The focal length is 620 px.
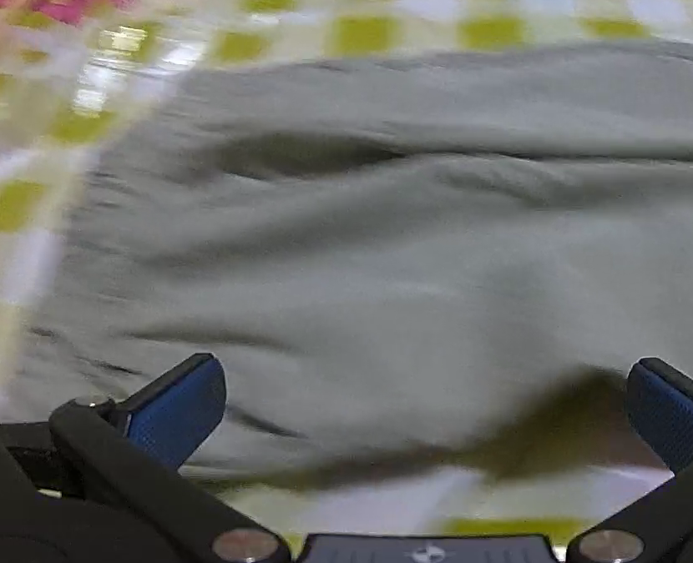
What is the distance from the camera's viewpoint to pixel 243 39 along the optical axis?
0.524 metres

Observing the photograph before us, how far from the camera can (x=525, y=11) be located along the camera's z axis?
504mm

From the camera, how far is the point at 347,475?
0.221m

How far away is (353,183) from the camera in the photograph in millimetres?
316

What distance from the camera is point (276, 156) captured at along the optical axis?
348mm

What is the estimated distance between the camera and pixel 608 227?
0.287 m

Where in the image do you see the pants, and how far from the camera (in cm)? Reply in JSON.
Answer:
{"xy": [507, 239], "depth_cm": 29.3}

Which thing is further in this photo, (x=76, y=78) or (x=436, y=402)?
(x=76, y=78)

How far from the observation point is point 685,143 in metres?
0.305

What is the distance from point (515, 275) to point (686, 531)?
0.206 metres

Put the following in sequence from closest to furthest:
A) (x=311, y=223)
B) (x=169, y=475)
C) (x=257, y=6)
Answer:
(x=169, y=475) < (x=311, y=223) < (x=257, y=6)

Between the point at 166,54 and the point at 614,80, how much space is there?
37.3 cm

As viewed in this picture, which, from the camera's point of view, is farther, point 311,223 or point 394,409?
point 311,223

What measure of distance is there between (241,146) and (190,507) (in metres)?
0.304

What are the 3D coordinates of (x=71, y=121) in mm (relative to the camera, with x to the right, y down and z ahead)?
(-228, -124, 465)

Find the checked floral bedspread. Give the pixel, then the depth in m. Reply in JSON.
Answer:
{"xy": [423, 31], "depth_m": 0.492}

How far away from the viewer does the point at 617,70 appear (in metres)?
0.399

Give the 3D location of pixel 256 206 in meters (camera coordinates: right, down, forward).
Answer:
(-0.046, -0.038, 0.318)

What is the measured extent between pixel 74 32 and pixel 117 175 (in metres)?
0.268
